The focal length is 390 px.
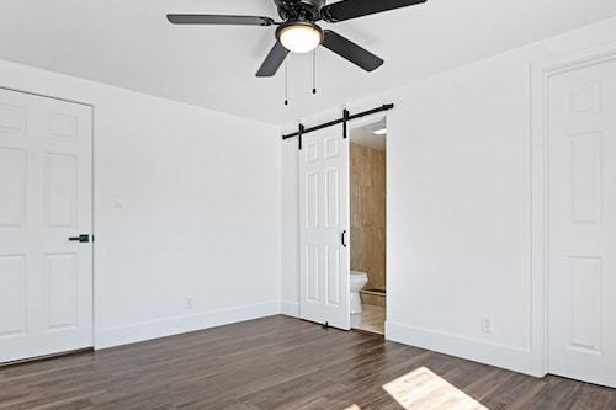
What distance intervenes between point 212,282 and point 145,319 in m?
0.80

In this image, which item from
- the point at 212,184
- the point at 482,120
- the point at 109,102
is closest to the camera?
the point at 482,120

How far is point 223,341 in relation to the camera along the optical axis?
12.5 ft

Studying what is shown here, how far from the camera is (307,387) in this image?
2.62m

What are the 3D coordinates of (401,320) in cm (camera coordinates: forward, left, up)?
(365, -89, -111)

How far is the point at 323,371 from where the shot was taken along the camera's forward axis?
292 cm

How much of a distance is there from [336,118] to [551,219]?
95.3 inches

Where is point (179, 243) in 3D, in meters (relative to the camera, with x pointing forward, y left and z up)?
(4.26, 1.38, -0.42)

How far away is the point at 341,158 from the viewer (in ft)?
14.2

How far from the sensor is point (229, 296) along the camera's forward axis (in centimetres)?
460

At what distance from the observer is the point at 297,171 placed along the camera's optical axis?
16.2 feet

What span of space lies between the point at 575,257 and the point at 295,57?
259 centimetres

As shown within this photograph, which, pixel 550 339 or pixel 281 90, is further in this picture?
pixel 281 90

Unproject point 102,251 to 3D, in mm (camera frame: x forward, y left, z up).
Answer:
(3760, 1935, -449)

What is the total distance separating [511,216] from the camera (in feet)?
9.74

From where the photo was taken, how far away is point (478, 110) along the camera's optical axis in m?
3.21

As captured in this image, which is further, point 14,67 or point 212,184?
point 212,184

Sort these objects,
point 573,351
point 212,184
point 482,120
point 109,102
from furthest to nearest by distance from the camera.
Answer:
1. point 212,184
2. point 109,102
3. point 482,120
4. point 573,351

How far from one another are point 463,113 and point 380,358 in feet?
7.18

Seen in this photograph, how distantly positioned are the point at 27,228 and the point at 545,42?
4406 millimetres

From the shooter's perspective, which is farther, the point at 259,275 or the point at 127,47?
the point at 259,275

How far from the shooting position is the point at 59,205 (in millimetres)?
3593

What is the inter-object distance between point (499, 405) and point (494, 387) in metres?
0.30
